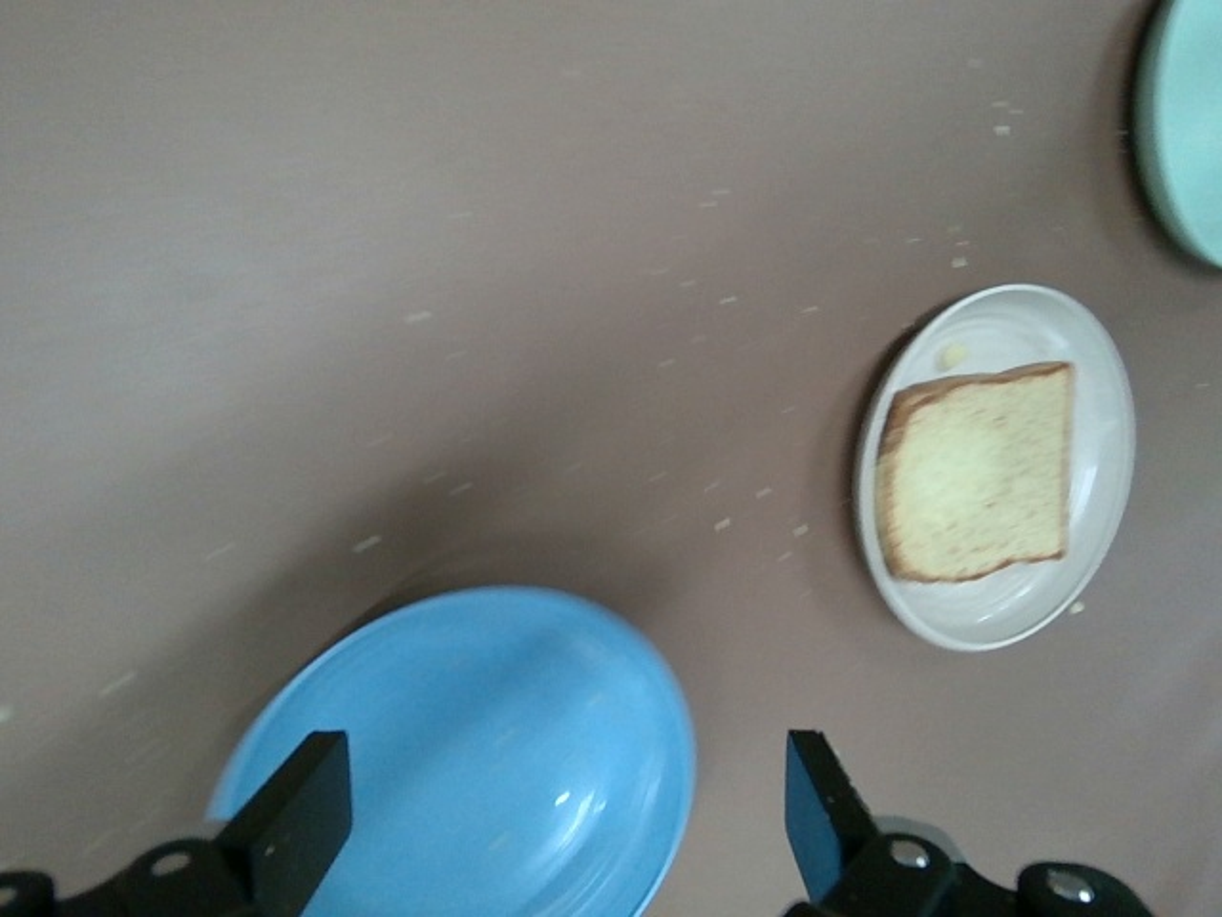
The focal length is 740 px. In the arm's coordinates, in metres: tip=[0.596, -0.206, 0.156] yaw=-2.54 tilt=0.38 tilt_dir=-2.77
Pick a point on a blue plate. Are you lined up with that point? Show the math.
Blue plate: pixel (516, 725)
Where the gripper would land: (452, 552)
Gap right in the picture ≈ 0.022 m
Gap up in the picture ≈ -0.081 m
Picture right, in the arm's axes = (cos(yaw), sin(yaw)) = (cos(-2.54), sin(-2.54)) = (-0.824, -0.566)
Picture up, in the arm's axes = (-sin(yaw), cos(yaw)) = (0.566, -0.824)
Move = gap right * picture right + gap up * picture up = 0.022 * (-0.824, -0.566) + (-0.081) * (0.566, -0.824) = (-0.064, 0.054) m
New position = tip + move = (0.596, -0.206) + (-0.064, 0.054) = (0.532, -0.152) m
Distance to move = sqrt((-0.064)^2 + 0.054^2) = 0.084 m
Lined up (within 0.02 m)? 0.084 >= 0.02, so no
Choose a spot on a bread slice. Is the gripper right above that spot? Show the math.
Bread slice: pixel (974, 457)
Where the gripper would land: (452, 552)
Gap right in the picture ≈ 0.276 m
Gap up in the picture ≈ 0.023 m
Picture right, in the arm's axes = (cos(yaw), sin(yaw)) = (cos(-2.54), sin(-2.54)) = (-0.824, -0.566)
Picture up, in the arm's axes = (-sin(yaw), cos(yaw)) = (0.566, -0.824)
Move = gap right * picture right + gap up * picture up = 0.276 * (-0.824, -0.566) + 0.023 * (0.566, -0.824) = (-0.214, -0.175) m
New position = tip + move = (0.596, -0.206) + (-0.214, -0.175) = (0.382, -0.381) m
Distance to move = sqrt((-0.214)^2 + (-0.175)^2) = 0.276 m
Lined up (within 0.02 m)? 0.276 >= 0.02, so no
